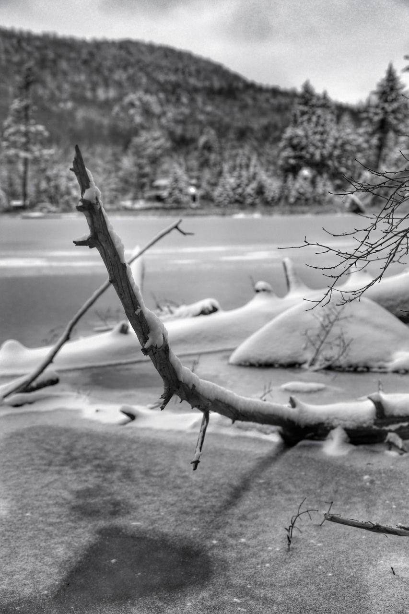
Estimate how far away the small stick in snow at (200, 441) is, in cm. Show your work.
Opposite edges: (208, 410), (193, 471)
Actual size ≈ 39.2 cm
Apparent size = sqrt((208 - 193)^2 + (471 - 410)^2) = 63 px
Focal length ≈ 540 px
Distance = focal length * actual size / apparent size = 540 * 39.2 / 63 = 336.0 cm
